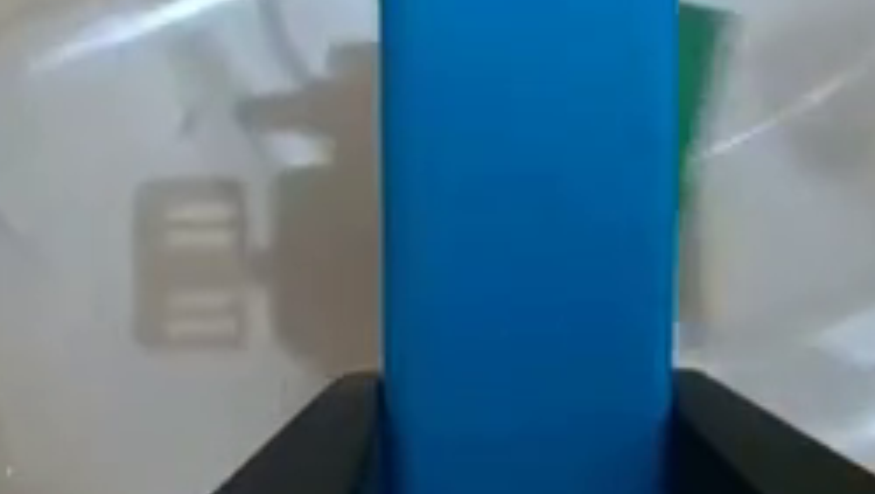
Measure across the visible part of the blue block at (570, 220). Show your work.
Actual size ≈ 2.3 cm
Edges: (386, 220), (673, 220)
Size in the image = 673 − 386 = 287 px
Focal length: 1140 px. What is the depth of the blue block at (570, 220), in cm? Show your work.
Depth = focal length × actual size / size in the image = 1140 × 2.3 / 287 = 9.1 cm
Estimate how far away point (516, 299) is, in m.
0.093
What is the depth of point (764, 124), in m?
0.198
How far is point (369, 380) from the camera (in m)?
0.105
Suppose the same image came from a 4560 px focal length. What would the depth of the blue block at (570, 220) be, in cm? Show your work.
Depth = focal length × actual size / size in the image = 4560 × 2.3 / 287 = 36.5 cm
